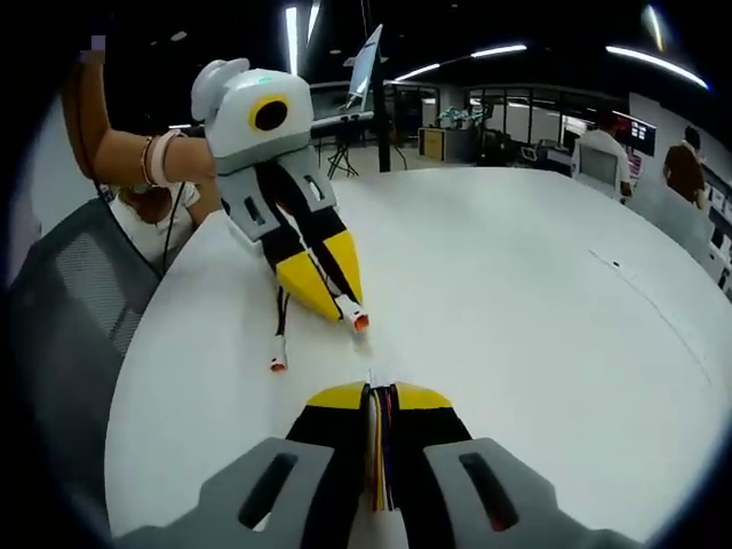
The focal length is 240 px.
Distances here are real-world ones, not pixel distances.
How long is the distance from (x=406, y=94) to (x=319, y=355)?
20.613 feet

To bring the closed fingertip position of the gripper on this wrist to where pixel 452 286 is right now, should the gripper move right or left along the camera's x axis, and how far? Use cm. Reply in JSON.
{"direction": "right", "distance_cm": 5.5}

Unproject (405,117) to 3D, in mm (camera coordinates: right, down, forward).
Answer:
(729, -3790, 4773)

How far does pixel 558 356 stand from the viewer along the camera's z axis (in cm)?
12.8

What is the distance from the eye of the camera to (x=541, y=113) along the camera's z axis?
317.6 centimetres

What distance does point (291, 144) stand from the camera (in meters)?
0.15

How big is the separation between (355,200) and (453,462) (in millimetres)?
394

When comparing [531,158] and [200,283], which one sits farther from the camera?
[531,158]

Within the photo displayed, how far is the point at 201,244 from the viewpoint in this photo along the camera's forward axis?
320mm

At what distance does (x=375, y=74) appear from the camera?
1.366 ft

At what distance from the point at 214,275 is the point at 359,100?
0.50 meters

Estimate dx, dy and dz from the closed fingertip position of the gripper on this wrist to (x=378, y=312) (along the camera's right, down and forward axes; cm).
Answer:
(-0.9, -2.9, 5.3)

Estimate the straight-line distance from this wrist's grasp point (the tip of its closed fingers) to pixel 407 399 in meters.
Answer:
0.04

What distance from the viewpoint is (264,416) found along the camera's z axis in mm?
115

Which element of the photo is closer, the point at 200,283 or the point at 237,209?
the point at 237,209

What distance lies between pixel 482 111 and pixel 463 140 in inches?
34.69

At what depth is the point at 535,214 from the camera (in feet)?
1.08

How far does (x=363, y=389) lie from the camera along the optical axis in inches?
4.20

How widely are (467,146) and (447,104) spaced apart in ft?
5.49

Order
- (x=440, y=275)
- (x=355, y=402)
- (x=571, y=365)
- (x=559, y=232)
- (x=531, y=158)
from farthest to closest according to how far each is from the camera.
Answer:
(x=531, y=158) > (x=559, y=232) > (x=440, y=275) > (x=571, y=365) > (x=355, y=402)

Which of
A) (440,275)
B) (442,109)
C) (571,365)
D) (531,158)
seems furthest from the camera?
(442,109)

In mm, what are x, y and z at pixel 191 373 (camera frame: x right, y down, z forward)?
(-139, 73, 134)

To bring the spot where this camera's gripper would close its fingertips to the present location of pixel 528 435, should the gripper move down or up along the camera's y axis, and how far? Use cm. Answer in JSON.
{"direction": "down", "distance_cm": 3.2}

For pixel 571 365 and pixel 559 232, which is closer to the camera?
pixel 571 365

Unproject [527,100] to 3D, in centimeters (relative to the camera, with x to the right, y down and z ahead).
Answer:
(324.3, -376.0, 327.4)

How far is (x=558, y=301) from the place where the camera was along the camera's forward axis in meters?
0.17

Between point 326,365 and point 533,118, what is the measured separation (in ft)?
18.87
